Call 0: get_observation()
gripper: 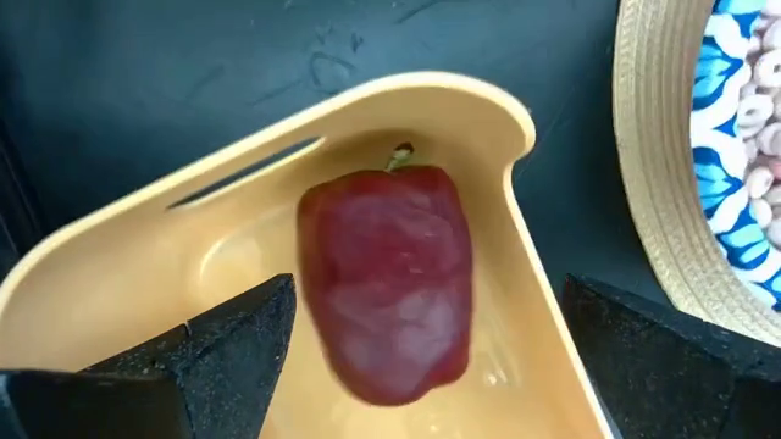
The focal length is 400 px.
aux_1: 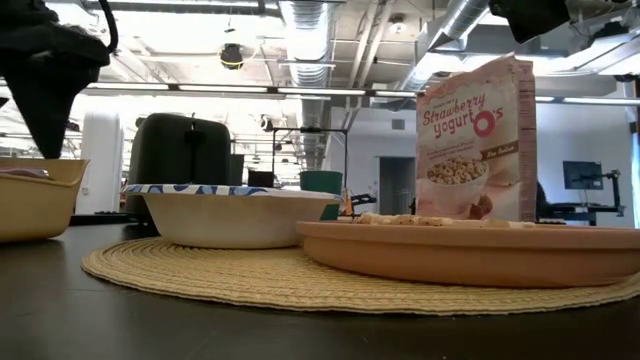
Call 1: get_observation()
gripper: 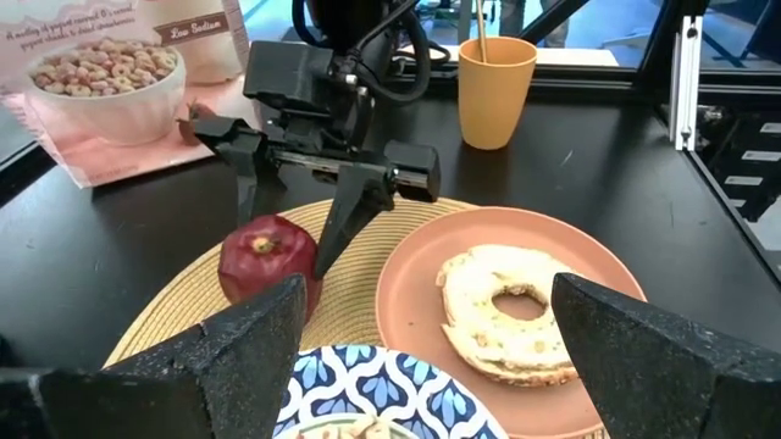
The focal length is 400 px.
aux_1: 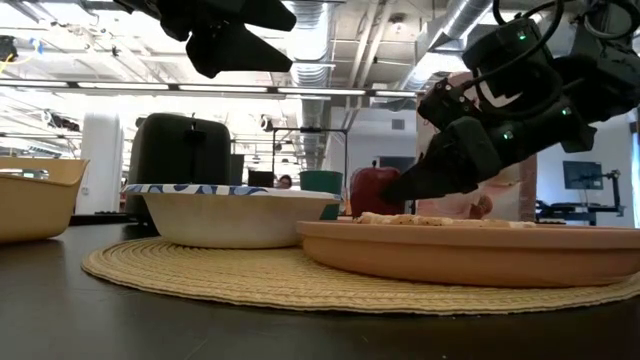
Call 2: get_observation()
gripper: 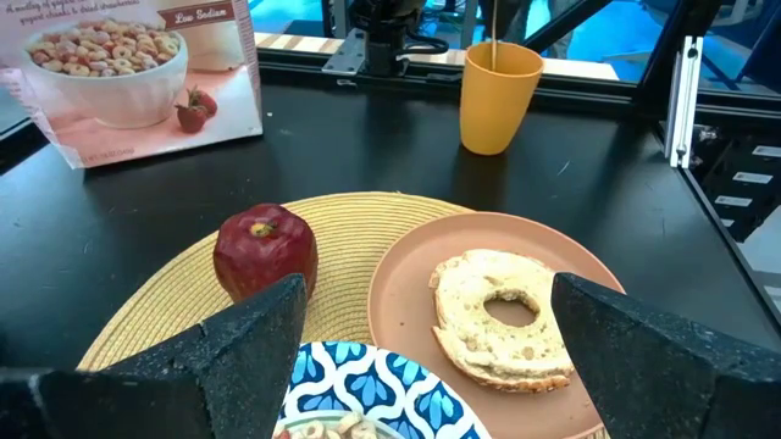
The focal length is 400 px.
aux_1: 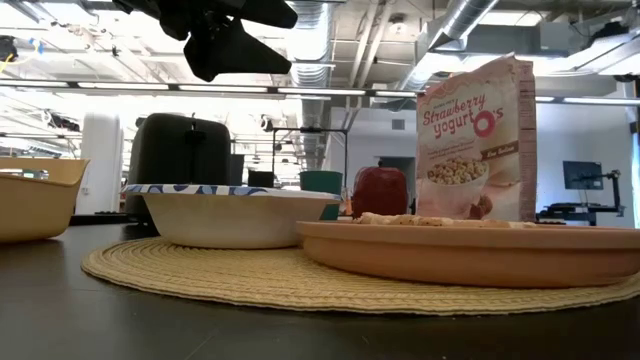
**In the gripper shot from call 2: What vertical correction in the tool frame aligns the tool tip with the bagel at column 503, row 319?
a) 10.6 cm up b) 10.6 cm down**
b)

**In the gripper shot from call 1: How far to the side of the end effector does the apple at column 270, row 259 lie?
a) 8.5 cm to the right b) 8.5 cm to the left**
b)

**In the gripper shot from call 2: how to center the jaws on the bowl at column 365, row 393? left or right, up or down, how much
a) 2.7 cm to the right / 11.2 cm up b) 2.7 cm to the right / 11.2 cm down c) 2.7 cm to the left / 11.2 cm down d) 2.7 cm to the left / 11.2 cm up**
c)

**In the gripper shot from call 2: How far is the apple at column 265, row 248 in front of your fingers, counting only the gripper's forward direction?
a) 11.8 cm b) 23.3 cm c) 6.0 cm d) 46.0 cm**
a)

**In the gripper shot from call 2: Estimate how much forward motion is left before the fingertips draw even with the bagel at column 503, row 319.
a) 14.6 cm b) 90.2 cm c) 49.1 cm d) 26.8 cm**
a)

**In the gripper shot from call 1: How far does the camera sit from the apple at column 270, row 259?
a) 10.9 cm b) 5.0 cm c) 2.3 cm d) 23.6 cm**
d)

